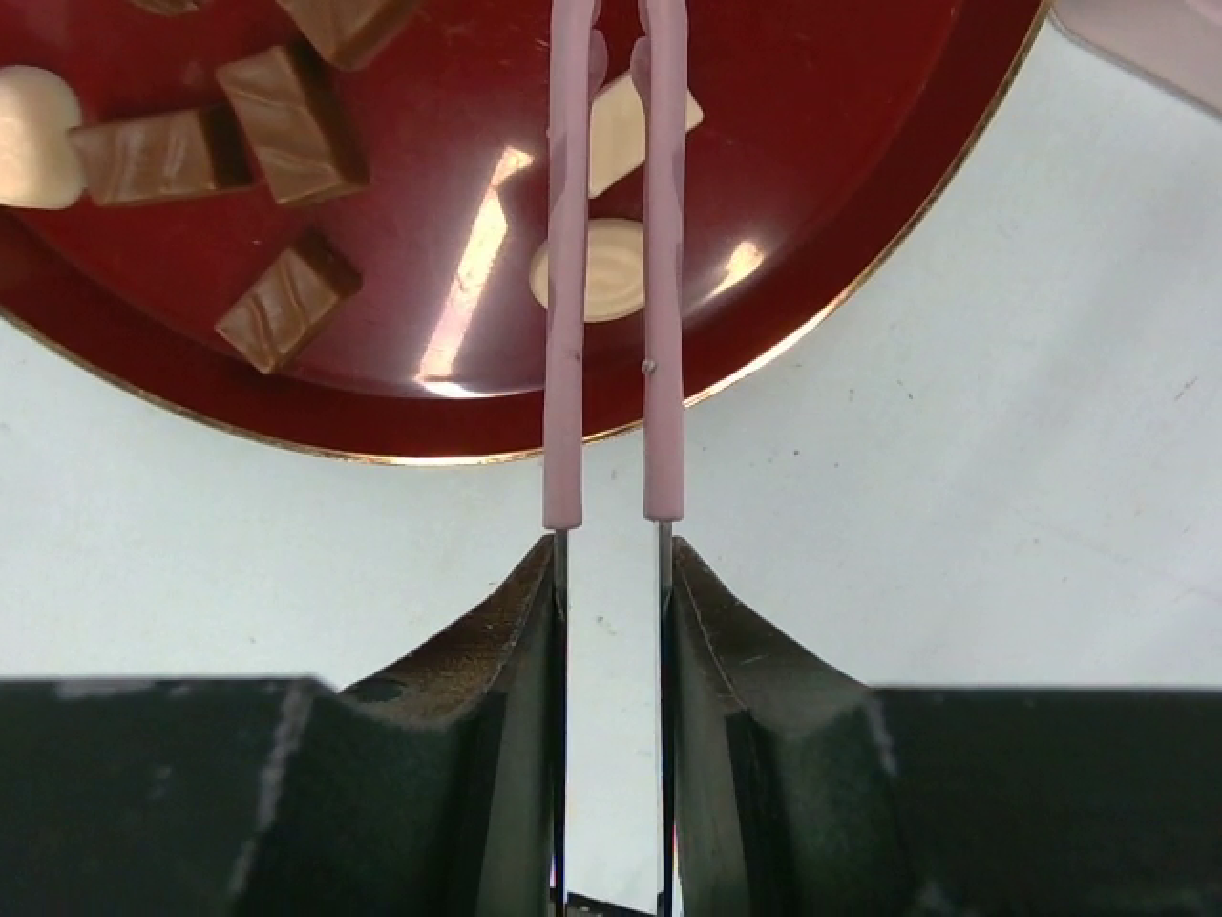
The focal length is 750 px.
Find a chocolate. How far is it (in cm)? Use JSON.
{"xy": [291, 304], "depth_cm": 19.4}
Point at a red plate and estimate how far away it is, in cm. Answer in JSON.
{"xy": [842, 106], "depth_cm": 19.3}
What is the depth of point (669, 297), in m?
0.13
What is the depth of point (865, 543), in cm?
25.1
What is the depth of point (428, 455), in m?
0.20
